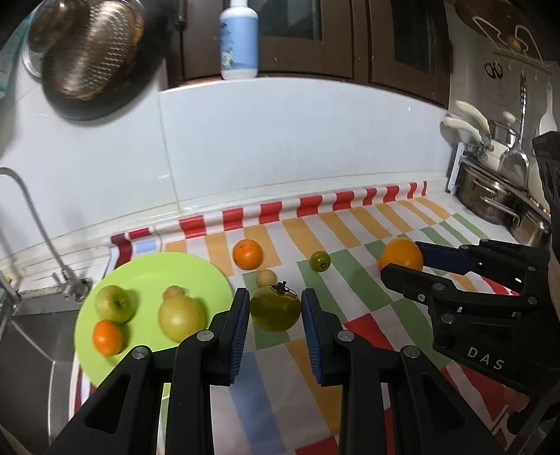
Next: pixel (195, 124) or pixel (354, 354), which is closer to the camera? Answer: Pixel (354, 354).
Please report the distance between the lens and pixel (121, 105). Answer in inches. Answer: ~8.8 in.
Give me the range from the camera to pixel (229, 271). Answer in inches. Answer: ~11.7 in.
